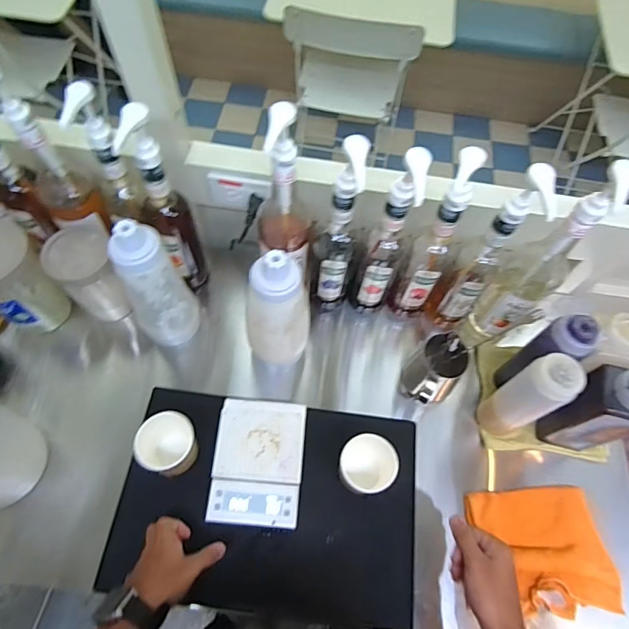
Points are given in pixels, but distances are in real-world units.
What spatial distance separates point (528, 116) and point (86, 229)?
2291mm

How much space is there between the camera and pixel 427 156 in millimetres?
516

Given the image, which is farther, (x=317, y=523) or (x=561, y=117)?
(x=561, y=117)

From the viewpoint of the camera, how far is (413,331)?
93.4 centimetres

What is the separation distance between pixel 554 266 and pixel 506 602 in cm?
45.0

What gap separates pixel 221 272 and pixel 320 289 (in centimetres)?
34.7

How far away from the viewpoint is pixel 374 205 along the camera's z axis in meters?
0.672

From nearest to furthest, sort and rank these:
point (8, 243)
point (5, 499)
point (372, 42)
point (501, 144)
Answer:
1. point (5, 499)
2. point (8, 243)
3. point (372, 42)
4. point (501, 144)

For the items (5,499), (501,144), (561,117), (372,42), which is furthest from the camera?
(501,144)

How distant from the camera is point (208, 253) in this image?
1.007 meters

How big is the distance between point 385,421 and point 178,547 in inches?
14.16

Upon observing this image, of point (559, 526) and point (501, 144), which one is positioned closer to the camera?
point (559, 526)

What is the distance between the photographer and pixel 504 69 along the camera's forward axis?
2162 mm

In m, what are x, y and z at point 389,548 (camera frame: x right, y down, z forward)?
(0.113, 0.352, 0.665)

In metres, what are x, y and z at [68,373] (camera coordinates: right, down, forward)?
(-0.543, 0.131, 0.974)

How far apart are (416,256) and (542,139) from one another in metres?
1.928

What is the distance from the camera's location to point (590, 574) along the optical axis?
2.095 ft

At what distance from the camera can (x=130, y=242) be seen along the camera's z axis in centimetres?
57.3

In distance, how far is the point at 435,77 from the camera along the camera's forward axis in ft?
7.371

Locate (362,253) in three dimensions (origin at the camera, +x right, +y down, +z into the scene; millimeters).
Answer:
(78, -99, 719)

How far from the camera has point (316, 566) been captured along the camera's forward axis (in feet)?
2.163

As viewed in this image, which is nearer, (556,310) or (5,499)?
(5,499)

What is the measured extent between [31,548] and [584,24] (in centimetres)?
280.1
